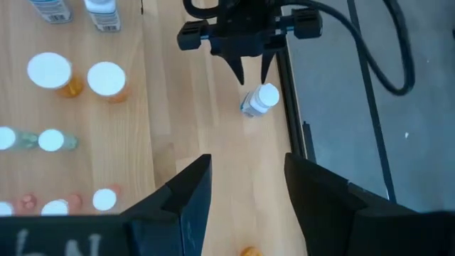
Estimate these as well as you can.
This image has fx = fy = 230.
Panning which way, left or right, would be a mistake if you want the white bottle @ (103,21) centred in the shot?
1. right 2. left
1
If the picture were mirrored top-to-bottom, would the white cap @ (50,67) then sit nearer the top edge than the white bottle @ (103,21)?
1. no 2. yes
2
